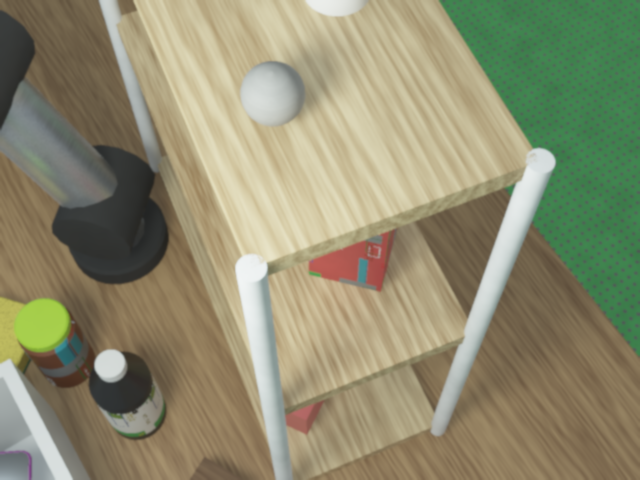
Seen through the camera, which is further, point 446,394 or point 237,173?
point 446,394

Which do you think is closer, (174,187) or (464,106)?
(464,106)

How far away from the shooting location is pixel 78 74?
130.1cm

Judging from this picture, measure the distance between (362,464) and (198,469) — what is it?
0.612ft

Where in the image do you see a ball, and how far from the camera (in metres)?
(273, 93), 0.535 metres

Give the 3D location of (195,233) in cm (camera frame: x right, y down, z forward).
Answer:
(-15.9, -0.8, 115.7)

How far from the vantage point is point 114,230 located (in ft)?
3.38

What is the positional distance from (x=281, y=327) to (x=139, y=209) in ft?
1.13

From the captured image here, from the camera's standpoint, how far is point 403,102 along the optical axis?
576 mm

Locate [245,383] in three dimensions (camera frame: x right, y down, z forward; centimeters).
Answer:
(-8.7, 16.8, 106.1)

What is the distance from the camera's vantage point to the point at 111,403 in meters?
0.94

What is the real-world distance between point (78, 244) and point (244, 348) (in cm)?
23.3

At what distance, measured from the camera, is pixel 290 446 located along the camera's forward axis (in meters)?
1.03

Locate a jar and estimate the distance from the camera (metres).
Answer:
(54, 342), 0.968 metres

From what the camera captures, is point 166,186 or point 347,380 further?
point 166,186

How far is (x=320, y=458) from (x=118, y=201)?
37.2 centimetres

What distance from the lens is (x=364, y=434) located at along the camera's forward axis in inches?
40.64

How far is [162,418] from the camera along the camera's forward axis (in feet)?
3.44

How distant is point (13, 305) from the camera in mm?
1094
